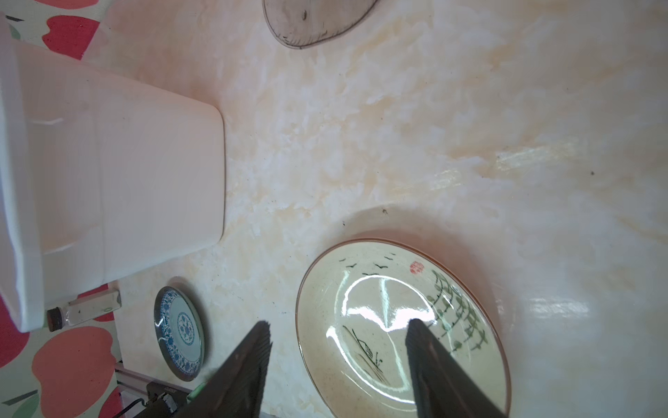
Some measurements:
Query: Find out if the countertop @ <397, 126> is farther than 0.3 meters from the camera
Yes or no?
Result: No.
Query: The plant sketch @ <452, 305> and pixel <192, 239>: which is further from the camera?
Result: Pixel <192, 239>.
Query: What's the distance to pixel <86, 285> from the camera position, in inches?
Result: 8.4 inches.
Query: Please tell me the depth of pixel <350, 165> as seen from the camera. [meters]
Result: 0.229 meters.
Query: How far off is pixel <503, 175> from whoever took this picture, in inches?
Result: 6.7 inches.
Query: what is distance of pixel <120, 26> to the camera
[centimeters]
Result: 44.7 centimeters.
